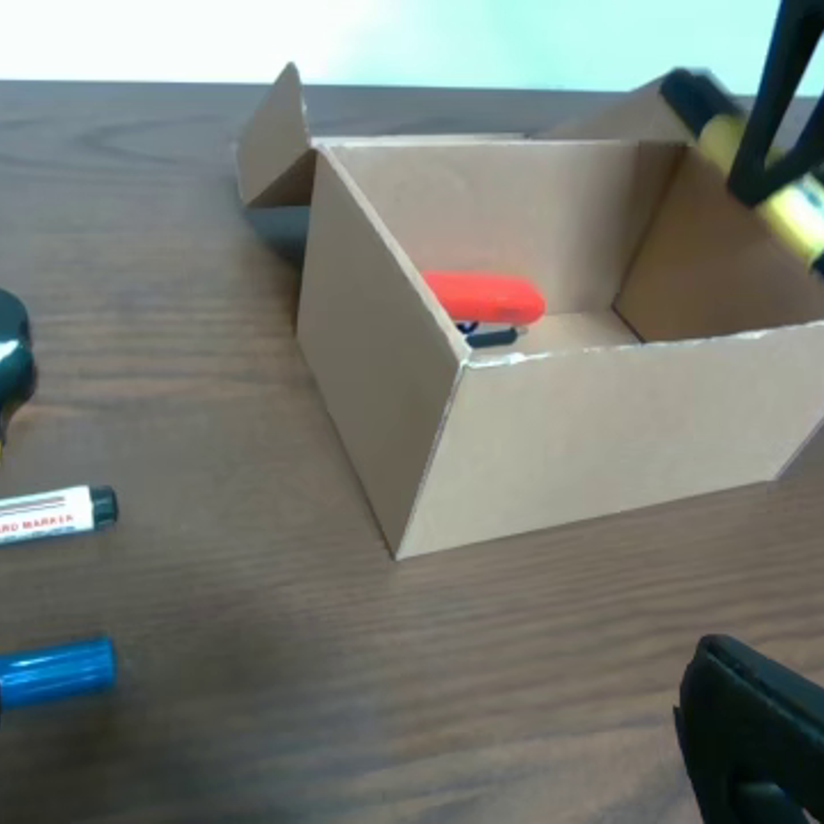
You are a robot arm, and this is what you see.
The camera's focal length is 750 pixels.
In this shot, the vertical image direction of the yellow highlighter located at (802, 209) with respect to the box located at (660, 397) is up.
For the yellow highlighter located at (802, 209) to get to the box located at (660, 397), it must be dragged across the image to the left.
